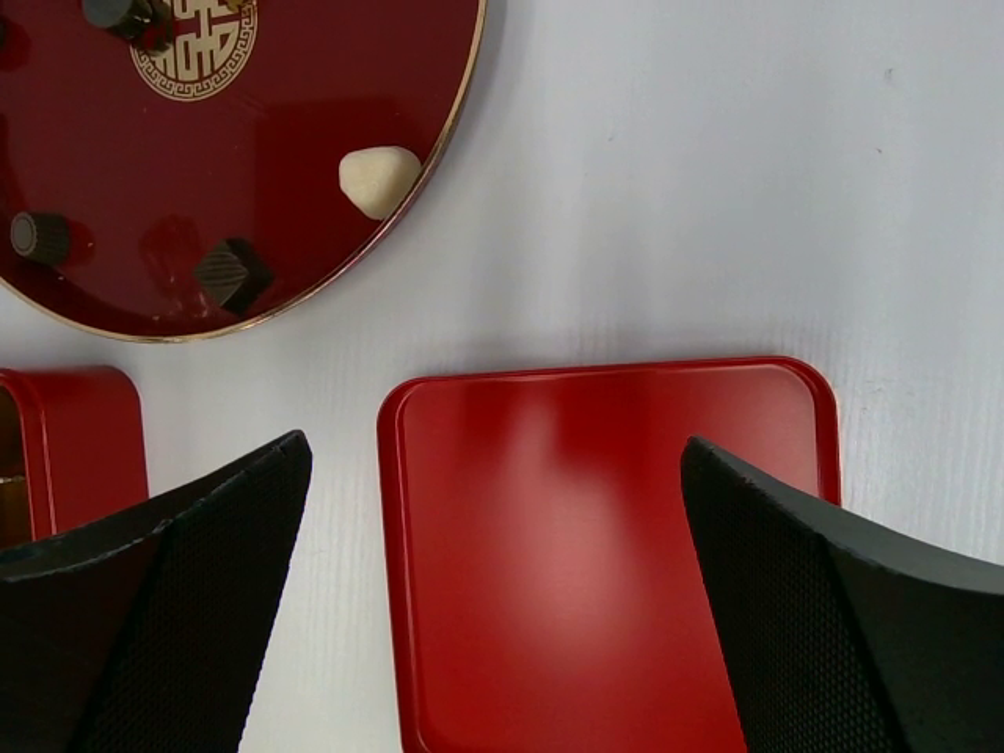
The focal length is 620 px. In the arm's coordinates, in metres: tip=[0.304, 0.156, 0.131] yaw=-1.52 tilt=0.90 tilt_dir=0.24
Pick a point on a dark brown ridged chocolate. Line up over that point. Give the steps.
Dark brown ridged chocolate: pixel (231, 273)
Spot straight below the gripper: (559, 419)
Gap right in the image ~ -0.143 m
Gap up in the image ~ 0.062 m
Image right, in the arm's axes = (cos(yaw), sin(yaw)) = (cos(-1.52), sin(-1.52)) = (0.051, -0.999)
Image up, in the arm's axes = (-sin(yaw), cos(yaw)) = (0.999, 0.051)
Move = gap right * image right + gap up * image up = -0.143 * (0.051, -0.999) + 0.062 * (0.999, 0.051) = (0.055, 0.146) m
Target = tip + move = (0.304, 0.156) + (0.055, 0.146) = (0.359, 0.302) m
Distance to move = sqrt(0.055**2 + 0.146**2) = 0.156 m
Lined up to begin with (within 0.02 m)? 0.156 >= 0.02, so no
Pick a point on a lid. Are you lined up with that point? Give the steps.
Lid: pixel (552, 615)
Spot straight below the gripper: (559, 419)
Gap right in the image ~ -0.002 m
Gap up in the image ~ -0.084 m
Image right, in the arm's axes = (cos(yaw), sin(yaw)) = (cos(-1.52), sin(-1.52)) = (0.051, -0.999)
Image up, in the arm's axes = (-sin(yaw), cos(yaw)) = (0.999, 0.051)
Move = gap right * image right + gap up * image up = -0.002 * (0.051, -0.999) + (-0.084) * (0.999, 0.051) = (-0.084, -0.002) m
Target = tip + move = (0.304, 0.156) + (-0.084, -0.002) = (0.220, 0.154) m
Distance to move = sqrt((-0.084)**2 + (-0.002)**2) = 0.084 m
Lined up (within 0.02 m)? 0.084 >= 0.02, so no
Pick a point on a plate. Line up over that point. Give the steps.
Plate: pixel (196, 145)
Spot straight below the gripper: (559, 419)
Gap right in the image ~ -0.172 m
Gap up in the image ~ 0.127 m
Image right, in the arm's axes = (cos(yaw), sin(yaw)) = (cos(-1.52), sin(-1.52)) = (0.051, -0.999)
Image up, in the arm's axes = (-sin(yaw), cos(yaw)) = (0.999, 0.051)
Move = gap right * image right + gap up * image up = -0.172 * (0.051, -0.999) + 0.127 * (0.999, 0.051) = (0.118, 0.178) m
Target = tip + move = (0.304, 0.156) + (0.118, 0.178) = (0.422, 0.334) m
Distance to move = sqrt(0.118**2 + 0.178**2) = 0.214 m
Lined up to begin with (within 0.02 m)? 0.214 >= 0.02, so no
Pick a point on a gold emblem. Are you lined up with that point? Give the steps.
Gold emblem: pixel (207, 55)
Spot straight below the gripper: (559, 419)
Gap right in the image ~ -0.166 m
Gap up in the image ~ 0.168 m
Image right, in the arm's axes = (cos(yaw), sin(yaw)) = (cos(-1.52), sin(-1.52)) = (0.051, -0.999)
Image up, in the arm's axes = (-sin(yaw), cos(yaw)) = (0.999, 0.051)
Move = gap right * image right + gap up * image up = -0.166 * (0.051, -0.999) + 0.168 * (0.999, 0.051) = (0.159, 0.174) m
Target = tip + move = (0.304, 0.156) + (0.159, 0.174) = (0.463, 0.330) m
Distance to move = sqrt(0.159**2 + 0.174**2) = 0.236 m
Lined up (within 0.02 m)? 0.236 >= 0.02, so no
